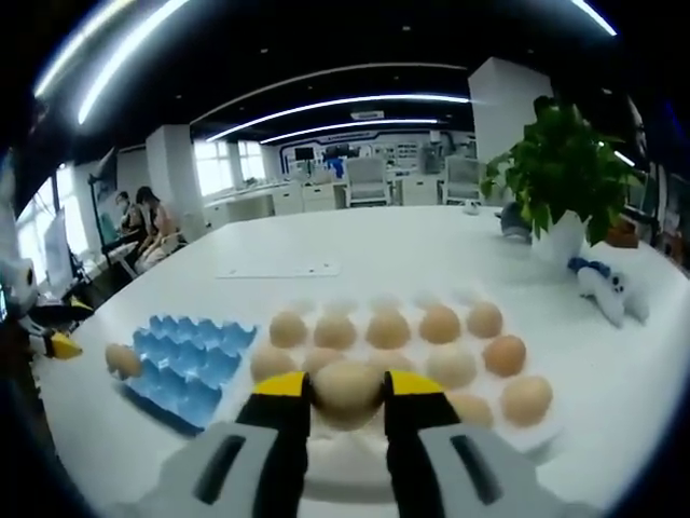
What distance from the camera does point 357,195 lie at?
96.21 inches

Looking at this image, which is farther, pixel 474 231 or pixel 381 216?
pixel 381 216

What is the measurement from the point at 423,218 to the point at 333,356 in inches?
25.72

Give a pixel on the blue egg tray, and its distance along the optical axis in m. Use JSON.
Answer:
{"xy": [188, 362], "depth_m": 0.202}

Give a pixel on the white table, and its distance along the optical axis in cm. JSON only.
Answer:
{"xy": [377, 243], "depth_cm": 54.8}

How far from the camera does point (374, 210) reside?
2.893 ft

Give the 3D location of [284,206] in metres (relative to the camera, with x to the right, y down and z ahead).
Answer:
(-0.788, -0.746, 2.639)

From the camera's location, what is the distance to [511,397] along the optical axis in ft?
0.371

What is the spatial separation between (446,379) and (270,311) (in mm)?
269

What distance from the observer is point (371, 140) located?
5698 millimetres

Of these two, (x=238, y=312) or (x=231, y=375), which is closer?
(x=231, y=375)

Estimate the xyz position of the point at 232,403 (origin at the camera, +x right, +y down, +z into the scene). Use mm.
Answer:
(-98, 115, 149)

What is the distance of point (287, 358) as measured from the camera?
182mm

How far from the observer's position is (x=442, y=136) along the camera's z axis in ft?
17.356

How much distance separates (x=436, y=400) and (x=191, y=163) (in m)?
5.054

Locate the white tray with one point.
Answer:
(357,476)

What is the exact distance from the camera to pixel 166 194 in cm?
293.6

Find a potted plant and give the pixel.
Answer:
(561, 178)

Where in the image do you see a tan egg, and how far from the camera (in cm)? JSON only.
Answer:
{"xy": [346, 390], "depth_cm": 9.5}

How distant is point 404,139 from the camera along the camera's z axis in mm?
5592

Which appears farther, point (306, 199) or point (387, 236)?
point (306, 199)

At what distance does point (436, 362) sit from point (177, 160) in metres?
4.764
